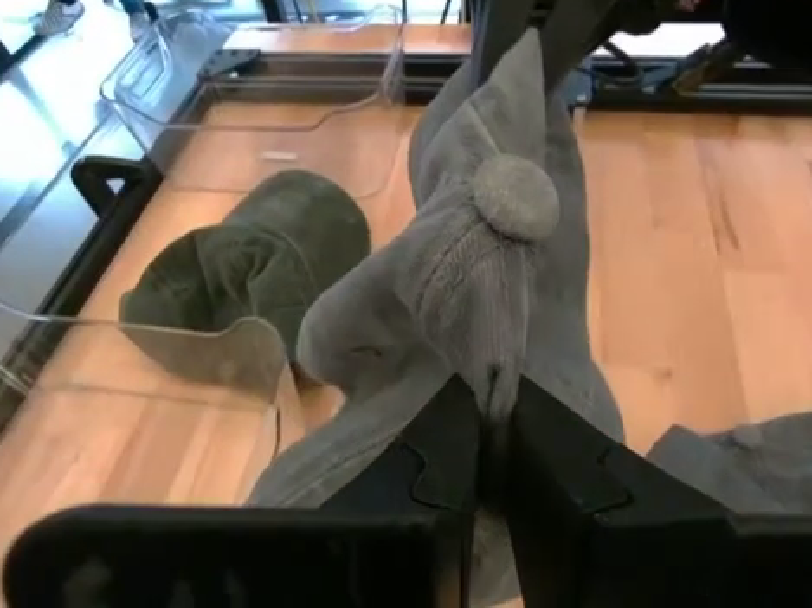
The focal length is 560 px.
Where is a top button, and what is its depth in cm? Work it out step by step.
Position in the image: (516, 191)
Edges: (483, 164), (552, 232)
Size in the image = √((552 - 483)² + (232 - 164)²) = 97 px
True size ≈ 2.1 cm
Distance = focal length × true size / size in the image = 560 × 2.1 / 97 = 12.1 cm
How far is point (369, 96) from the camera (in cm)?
61.9
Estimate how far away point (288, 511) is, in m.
0.037
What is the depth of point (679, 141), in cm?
54.5
